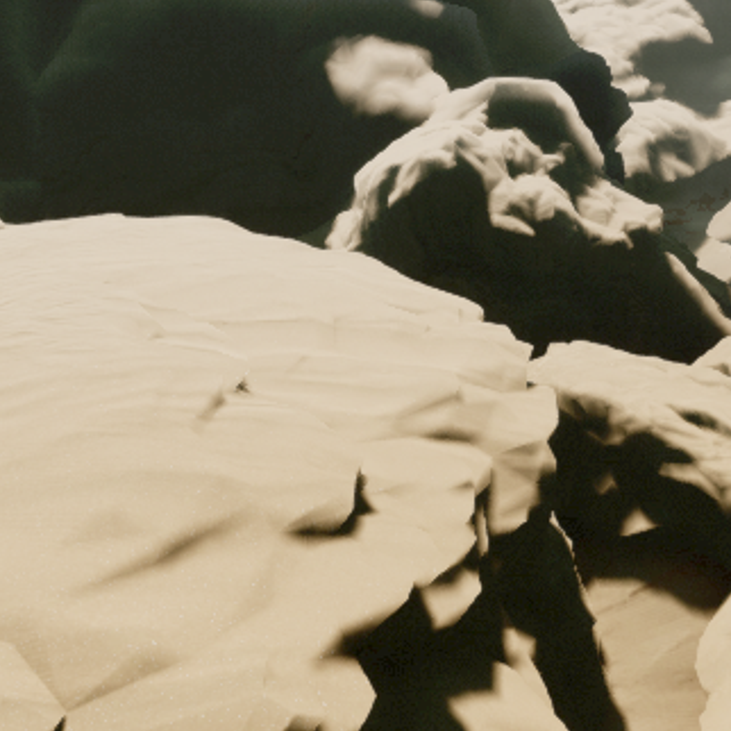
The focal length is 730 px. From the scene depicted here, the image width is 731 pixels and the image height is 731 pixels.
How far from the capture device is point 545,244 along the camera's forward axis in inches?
718

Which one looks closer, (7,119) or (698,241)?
(7,119)

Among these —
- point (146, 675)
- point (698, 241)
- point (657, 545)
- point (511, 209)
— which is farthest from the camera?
point (698, 241)

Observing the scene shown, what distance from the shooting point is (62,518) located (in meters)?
6.57

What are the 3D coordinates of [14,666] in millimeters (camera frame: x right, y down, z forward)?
(-2469, 2193, 5427)

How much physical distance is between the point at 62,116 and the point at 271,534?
80.3 feet

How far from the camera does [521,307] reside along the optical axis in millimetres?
20174

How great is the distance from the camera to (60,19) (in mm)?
32836

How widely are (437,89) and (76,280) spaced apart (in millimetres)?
15588

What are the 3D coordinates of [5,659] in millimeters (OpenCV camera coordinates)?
(-2539, 2153, 5464)

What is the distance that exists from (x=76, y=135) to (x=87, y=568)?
24.0m

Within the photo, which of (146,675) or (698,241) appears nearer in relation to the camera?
(146,675)

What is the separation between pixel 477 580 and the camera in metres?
7.84

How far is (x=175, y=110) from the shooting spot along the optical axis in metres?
28.0

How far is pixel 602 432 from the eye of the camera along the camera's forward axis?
1268 centimetres

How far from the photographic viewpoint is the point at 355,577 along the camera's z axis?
6.63m

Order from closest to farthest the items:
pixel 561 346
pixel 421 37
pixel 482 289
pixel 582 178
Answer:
pixel 561 346 < pixel 482 289 < pixel 582 178 < pixel 421 37

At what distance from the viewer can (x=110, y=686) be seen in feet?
17.6

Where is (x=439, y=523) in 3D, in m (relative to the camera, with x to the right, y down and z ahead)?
(0.87, 1.85, 8.25)

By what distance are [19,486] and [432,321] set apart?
7.63 metres

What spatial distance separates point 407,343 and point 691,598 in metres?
6.26

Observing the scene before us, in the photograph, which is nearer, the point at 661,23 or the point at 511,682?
the point at 511,682

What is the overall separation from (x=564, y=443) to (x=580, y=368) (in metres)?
1.66
